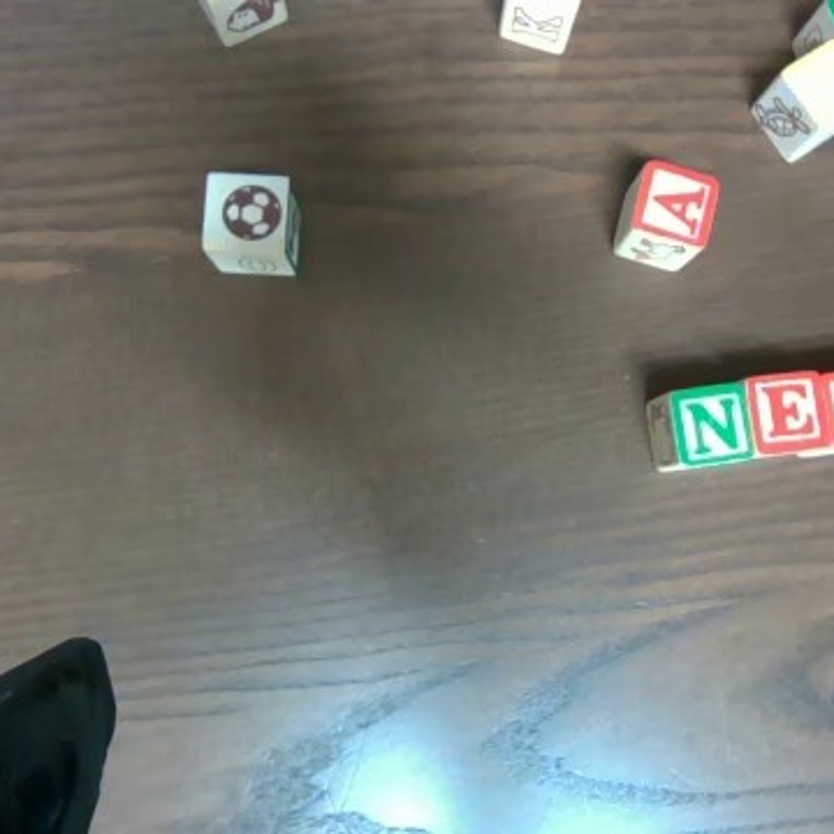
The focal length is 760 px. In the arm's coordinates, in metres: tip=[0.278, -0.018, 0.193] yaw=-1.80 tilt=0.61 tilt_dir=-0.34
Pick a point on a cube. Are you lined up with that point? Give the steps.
Cube: at (821, 91)
Spot straight below the gripper: (422, 582)
Gap right in the picture ≈ 0.155 m
Gap up in the picture ≈ 0.195 m
Picture right, in the arm's axes = (cos(yaw), sin(yaw)) = (cos(-1.80), sin(-1.80)) = (-0.227, -0.974)
Picture up, in the arm's axes = (-sin(yaw), cos(yaw)) = (0.974, -0.227)
Move = gap right × picture right + gap up × picture up = 0.155 × (-0.227, -0.974) + 0.195 × (0.974, -0.227) = (0.155, -0.195) m
Goal = tip + move = (0.278, -0.018) + (0.155, -0.195) = (0.433, -0.213) m
Distance to move = √(0.155² + (-0.195)²) = 0.249 m
Lined up (within 0.02 m)? 0.249 ≥ 0.02, so no
